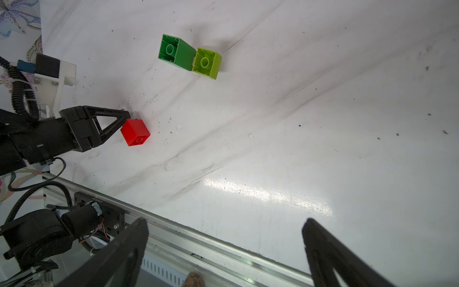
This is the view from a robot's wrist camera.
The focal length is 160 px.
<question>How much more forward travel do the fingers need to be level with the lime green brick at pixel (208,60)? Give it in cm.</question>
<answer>18.4 centimeters</answer>
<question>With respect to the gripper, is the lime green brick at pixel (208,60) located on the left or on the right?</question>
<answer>Left</answer>
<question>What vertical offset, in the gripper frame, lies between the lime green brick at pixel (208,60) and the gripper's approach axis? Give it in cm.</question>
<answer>7.8 centimeters up</answer>
